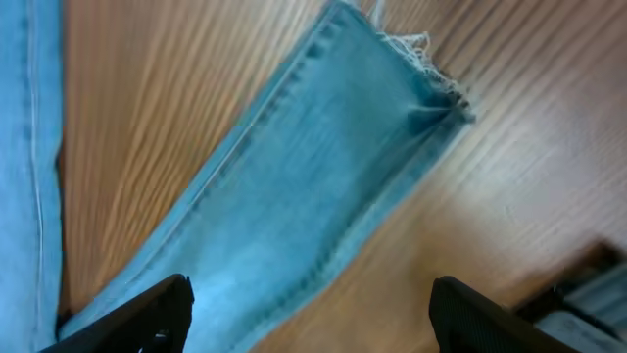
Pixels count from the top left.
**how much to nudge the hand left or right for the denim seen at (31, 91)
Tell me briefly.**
23.3 cm to the left, roughly.

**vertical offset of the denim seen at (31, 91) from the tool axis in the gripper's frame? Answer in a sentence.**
The gripper should go 2.6 cm up.

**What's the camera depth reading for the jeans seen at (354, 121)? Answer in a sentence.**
I'd say 22.6 cm.

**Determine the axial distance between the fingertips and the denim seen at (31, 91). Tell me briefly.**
Around 19.3 cm to go.

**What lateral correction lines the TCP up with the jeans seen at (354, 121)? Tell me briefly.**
Maybe 3.0 cm to the right.

